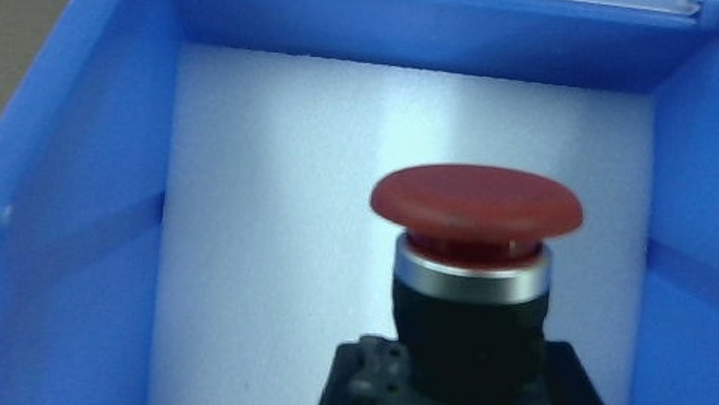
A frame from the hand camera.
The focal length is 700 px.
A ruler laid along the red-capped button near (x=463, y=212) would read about 0.041 metres.
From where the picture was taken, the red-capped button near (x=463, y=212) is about 0.131 metres away.
